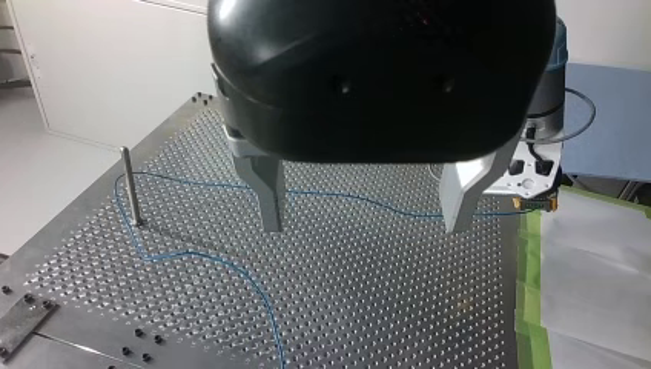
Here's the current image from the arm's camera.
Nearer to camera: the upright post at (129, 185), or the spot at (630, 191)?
The upright post at (129, 185)
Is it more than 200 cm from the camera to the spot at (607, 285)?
Nope
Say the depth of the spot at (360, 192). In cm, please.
Approximately 96.0 cm
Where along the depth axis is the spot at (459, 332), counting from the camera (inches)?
Approximately 28.4 in
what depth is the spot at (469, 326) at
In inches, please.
Approximately 28.9 in
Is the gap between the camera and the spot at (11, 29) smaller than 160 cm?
Nope
